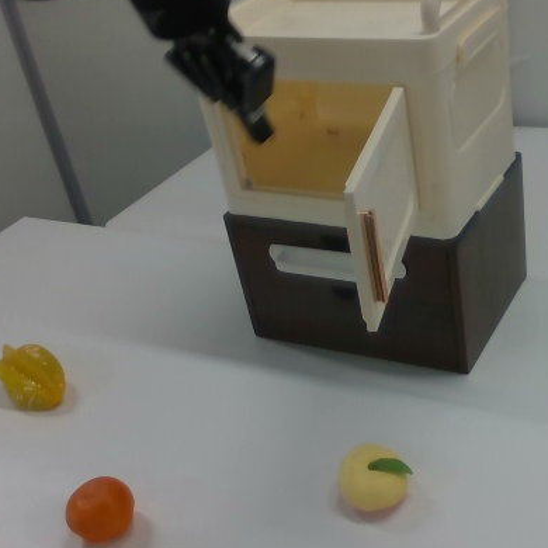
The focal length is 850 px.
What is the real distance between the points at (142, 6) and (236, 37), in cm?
7.6
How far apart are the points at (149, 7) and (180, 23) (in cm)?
2.5
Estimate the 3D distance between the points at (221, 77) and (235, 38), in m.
0.039
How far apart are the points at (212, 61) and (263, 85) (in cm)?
4.5
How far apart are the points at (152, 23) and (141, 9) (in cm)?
1.3
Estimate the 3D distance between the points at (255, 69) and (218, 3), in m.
0.057
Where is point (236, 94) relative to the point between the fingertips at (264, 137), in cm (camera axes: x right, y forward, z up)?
-1.6, -5.5, 2.6
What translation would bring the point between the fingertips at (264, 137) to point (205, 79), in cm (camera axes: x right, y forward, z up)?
-4.3, -5.5, 3.9
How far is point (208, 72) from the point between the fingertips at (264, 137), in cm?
8.2
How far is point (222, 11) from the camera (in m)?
0.679
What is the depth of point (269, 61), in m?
0.696
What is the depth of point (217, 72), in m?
0.713
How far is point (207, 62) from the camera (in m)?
0.704
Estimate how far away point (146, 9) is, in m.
0.662
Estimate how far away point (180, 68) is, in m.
0.762
